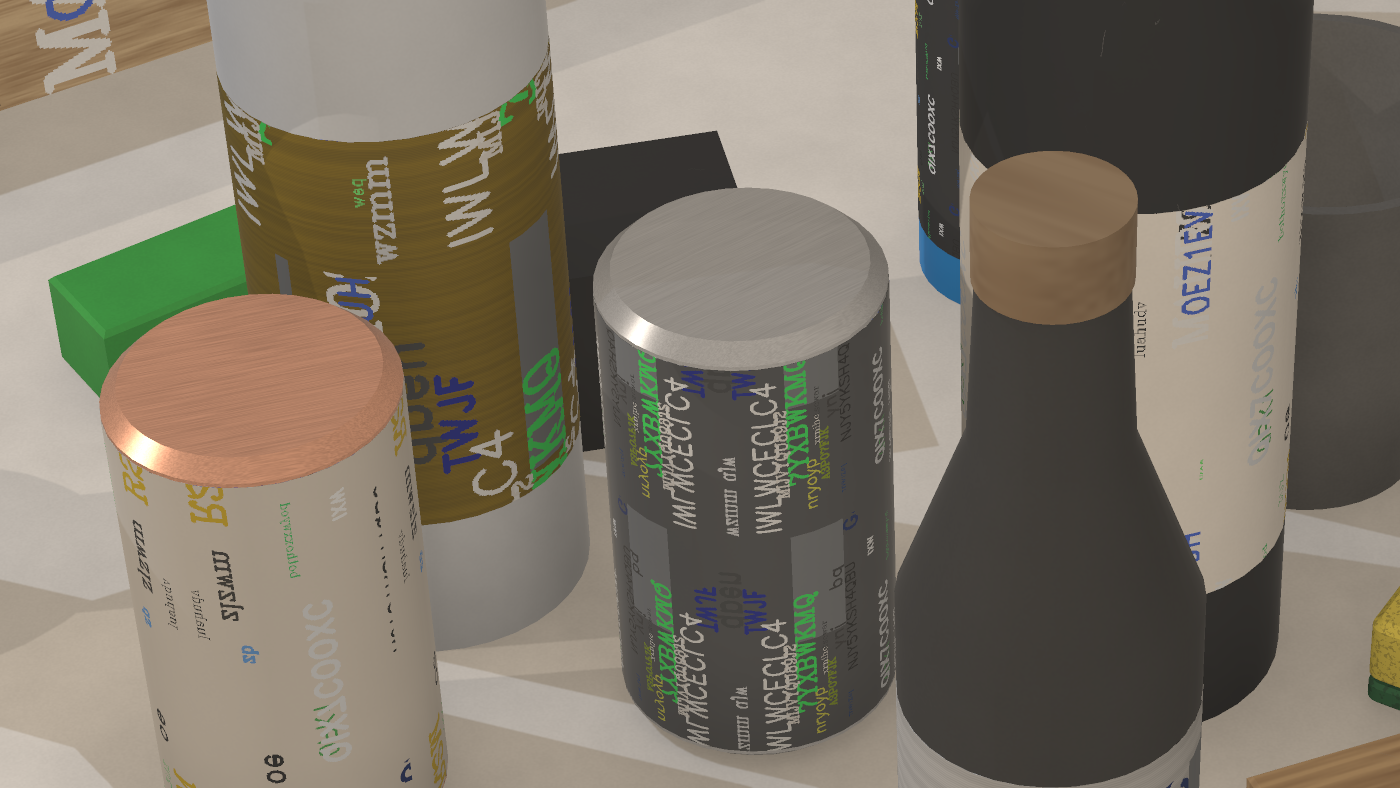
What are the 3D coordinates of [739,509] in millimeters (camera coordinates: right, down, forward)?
(9, 26, 894)

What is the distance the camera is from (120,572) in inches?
39.73

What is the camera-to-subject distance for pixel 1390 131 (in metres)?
1.008

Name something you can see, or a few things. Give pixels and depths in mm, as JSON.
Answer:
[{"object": "bottle", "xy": [1050, 520], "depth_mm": 741}]

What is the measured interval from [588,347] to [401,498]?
0.494 ft

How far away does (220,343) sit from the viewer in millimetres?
879

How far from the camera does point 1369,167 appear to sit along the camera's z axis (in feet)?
3.333

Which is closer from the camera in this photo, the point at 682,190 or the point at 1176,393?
the point at 1176,393

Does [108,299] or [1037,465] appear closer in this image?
[1037,465]

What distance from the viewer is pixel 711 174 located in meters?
1.038

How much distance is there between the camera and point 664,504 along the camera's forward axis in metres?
0.901

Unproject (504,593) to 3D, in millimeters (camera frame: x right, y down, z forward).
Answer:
(-47, 48, 975)

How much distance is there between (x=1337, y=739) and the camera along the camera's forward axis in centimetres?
94.1

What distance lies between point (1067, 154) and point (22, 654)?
36.3 centimetres

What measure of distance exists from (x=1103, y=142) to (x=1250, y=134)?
32mm

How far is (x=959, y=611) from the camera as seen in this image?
0.755m

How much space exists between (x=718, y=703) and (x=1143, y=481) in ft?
0.675
